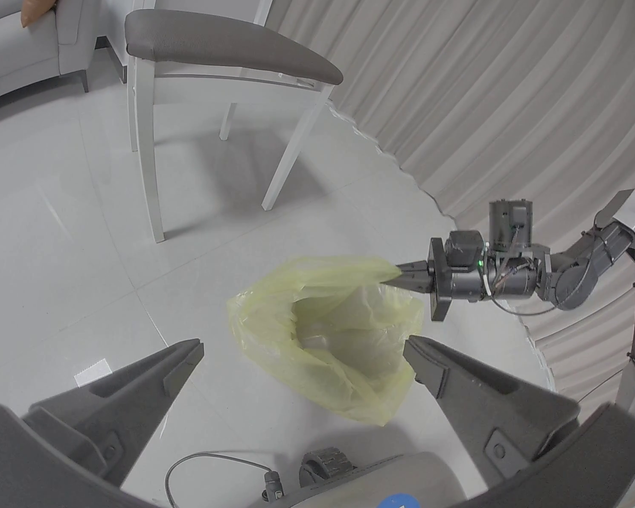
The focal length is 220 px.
Report the depth value at point 435,221.
Around 1216 millimeters
Quick one: depth of point 206,245?
Around 527 millimeters
Could you estimate how far point 318,129 is from the camera?
Around 1136 millimeters
Depth reading at point 465,91?
Around 873 millimeters
What's the camera's distance to point 112,252?
Around 391 millimeters
